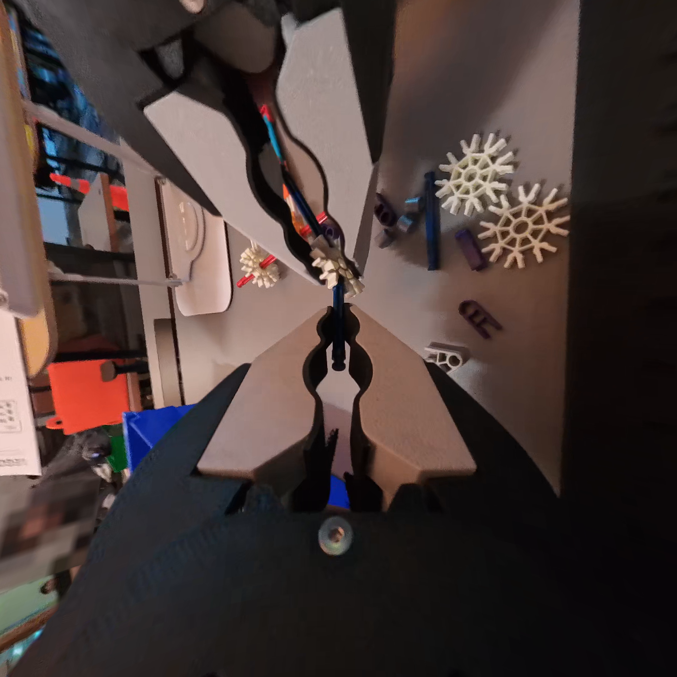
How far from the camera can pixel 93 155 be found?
3.65 meters

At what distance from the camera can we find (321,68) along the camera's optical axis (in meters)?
0.08

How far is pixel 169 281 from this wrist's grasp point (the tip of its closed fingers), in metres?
0.32

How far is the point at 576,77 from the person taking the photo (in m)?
0.12

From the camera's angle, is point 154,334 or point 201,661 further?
point 154,334

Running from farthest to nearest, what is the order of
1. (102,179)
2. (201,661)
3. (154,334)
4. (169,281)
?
(102,179), (154,334), (169,281), (201,661)

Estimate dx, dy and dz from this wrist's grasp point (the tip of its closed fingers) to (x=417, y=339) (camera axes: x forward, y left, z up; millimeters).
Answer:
(32, -51, -16)

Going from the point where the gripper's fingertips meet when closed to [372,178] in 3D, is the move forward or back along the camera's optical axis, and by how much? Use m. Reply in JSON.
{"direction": "back", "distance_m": 0.040}

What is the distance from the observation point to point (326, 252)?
0.14 meters

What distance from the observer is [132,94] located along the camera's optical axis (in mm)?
87

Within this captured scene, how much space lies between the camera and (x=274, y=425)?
0.07 m

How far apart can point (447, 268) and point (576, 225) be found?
0.195ft

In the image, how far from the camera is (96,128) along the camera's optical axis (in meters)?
3.68

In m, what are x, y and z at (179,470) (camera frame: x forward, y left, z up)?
(0.063, 0.036, -0.029)

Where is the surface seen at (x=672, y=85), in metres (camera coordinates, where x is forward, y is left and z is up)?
(0.092, -0.108, 0.082)

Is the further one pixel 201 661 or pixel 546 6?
pixel 546 6

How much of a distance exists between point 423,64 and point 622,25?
9.3 centimetres

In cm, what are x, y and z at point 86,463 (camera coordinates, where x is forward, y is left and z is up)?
(181.7, 161.1, -79.7)

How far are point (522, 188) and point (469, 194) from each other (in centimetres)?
2.7

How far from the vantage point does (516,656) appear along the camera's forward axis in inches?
1.48

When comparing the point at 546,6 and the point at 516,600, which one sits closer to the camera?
the point at 516,600

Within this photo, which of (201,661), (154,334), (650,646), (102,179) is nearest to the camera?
(201,661)

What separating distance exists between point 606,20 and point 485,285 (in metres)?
0.10

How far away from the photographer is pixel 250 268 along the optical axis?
241 mm

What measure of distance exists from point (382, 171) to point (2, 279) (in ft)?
0.98

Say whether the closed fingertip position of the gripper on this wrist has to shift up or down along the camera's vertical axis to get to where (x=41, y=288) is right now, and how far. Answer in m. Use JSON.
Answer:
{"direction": "up", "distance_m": 0.027}
